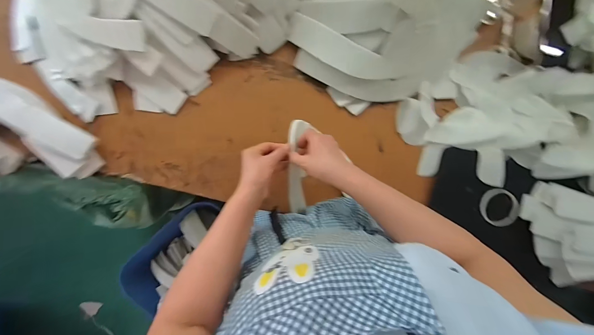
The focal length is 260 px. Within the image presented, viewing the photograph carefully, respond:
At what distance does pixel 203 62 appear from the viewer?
549 millimetres

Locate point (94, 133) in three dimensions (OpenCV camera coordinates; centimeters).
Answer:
(-46.0, -7.6, 58.4)

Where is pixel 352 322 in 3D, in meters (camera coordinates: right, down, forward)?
(0.044, 0.124, 0.205)

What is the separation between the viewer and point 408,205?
0.375 m

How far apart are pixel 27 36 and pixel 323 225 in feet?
2.438

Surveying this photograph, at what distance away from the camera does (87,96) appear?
563 mm

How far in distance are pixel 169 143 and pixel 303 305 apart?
52.4cm

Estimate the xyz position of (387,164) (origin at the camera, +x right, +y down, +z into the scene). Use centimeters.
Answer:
(21.9, -0.7, 62.5)

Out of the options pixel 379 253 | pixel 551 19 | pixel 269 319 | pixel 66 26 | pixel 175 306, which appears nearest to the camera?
pixel 269 319

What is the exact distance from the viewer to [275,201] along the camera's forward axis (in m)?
0.630

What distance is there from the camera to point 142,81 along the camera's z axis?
1.841 feet

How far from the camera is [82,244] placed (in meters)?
1.481

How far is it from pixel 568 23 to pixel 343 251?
0.688 metres

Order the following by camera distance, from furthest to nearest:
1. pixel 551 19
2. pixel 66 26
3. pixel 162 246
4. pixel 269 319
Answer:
pixel 162 246 > pixel 551 19 > pixel 66 26 > pixel 269 319

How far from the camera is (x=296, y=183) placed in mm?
534

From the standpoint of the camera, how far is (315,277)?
24.0 centimetres

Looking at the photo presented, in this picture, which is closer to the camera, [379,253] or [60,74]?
[379,253]

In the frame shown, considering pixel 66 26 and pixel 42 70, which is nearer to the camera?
pixel 66 26

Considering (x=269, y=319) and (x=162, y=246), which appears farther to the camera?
(x=162, y=246)

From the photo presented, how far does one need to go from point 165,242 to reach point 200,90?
37.09 inches

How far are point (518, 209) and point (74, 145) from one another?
101.8 centimetres

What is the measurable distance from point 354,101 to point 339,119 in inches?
2.05

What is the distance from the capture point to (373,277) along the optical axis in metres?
0.243
